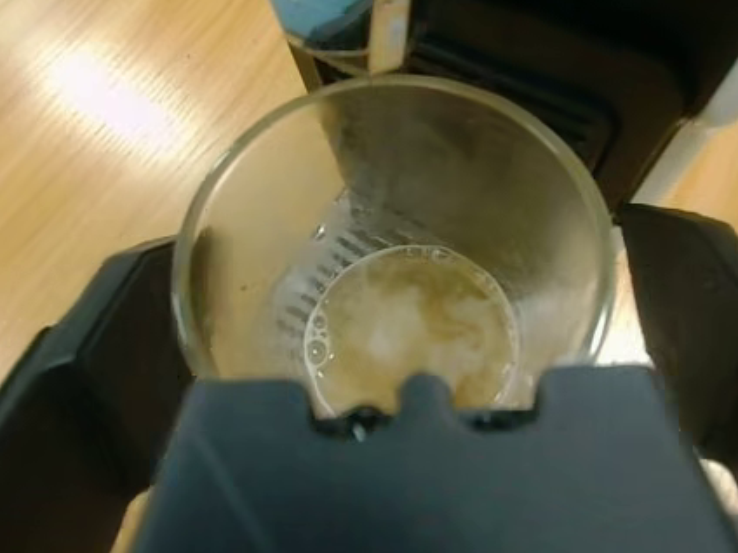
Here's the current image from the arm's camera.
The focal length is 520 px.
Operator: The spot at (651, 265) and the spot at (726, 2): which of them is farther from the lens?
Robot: spot at (651, 265)
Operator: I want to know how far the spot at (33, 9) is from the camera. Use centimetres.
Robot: 28.0
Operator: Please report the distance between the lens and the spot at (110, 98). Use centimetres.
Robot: 25.1
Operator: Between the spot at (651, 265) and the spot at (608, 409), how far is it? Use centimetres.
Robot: 5.9
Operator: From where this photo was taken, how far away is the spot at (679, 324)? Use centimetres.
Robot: 8.9
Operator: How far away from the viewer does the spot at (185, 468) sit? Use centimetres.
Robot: 5.2
